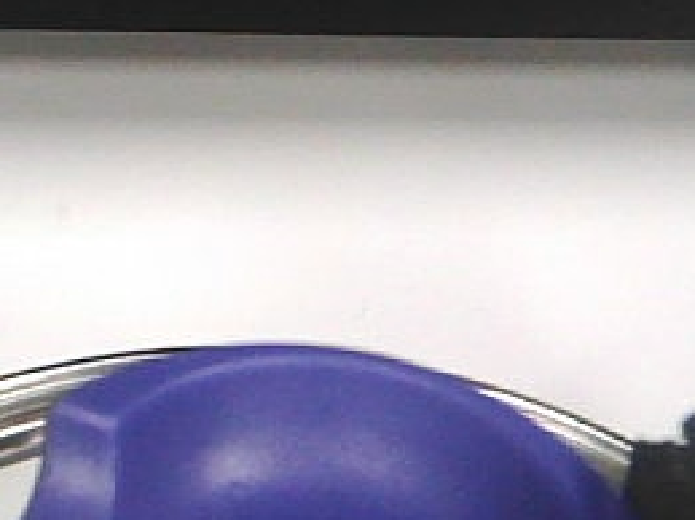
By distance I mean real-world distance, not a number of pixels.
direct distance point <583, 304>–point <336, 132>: 114 millimetres
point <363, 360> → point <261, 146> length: 313 millimetres
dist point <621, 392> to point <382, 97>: 148 millimetres
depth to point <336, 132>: 435 millimetres
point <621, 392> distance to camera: 496 millimetres
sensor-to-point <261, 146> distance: 431 millimetres
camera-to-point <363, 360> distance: 124 millimetres
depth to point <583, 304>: 479 millimetres
